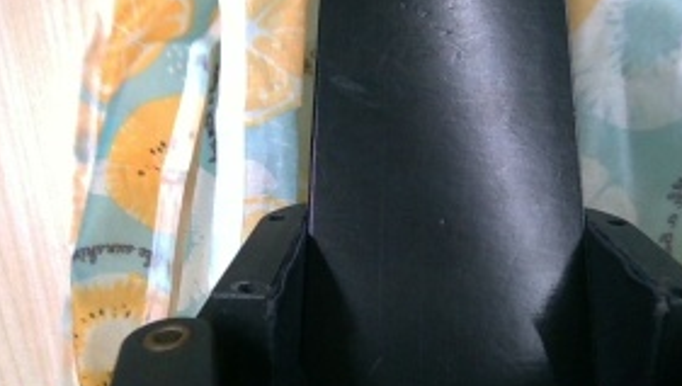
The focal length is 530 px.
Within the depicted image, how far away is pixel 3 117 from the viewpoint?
0.661 feet

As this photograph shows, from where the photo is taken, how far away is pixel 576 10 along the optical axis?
117mm

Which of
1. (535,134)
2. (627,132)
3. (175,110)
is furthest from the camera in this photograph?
(175,110)

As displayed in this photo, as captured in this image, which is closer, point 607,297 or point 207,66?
point 607,297

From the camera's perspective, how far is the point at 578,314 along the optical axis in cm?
8.3

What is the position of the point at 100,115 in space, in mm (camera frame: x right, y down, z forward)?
(-83, -27, 193)

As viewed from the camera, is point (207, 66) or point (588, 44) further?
point (207, 66)

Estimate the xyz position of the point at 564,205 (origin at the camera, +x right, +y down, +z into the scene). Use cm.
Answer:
(3.9, 0.2, 8.9)

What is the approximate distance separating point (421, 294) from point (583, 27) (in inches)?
3.11

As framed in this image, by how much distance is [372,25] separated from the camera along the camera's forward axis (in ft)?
0.340

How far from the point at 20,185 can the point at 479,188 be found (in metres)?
0.172

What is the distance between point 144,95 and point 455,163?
4.92 inches

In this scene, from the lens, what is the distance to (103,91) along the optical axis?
0.193 m

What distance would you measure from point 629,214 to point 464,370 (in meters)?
0.068

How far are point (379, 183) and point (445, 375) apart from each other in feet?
0.111

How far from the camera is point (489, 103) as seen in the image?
3.74 inches

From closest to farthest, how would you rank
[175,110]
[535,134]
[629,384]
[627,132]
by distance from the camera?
[629,384], [535,134], [627,132], [175,110]

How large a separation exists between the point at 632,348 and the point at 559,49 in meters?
0.056

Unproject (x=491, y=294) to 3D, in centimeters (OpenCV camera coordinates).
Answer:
(2.5, 1.7, 8.5)

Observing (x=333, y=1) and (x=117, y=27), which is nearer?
(x=333, y=1)

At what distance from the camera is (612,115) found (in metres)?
0.122

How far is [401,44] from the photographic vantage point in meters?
0.101

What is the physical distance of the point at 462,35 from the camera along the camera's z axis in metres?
0.100
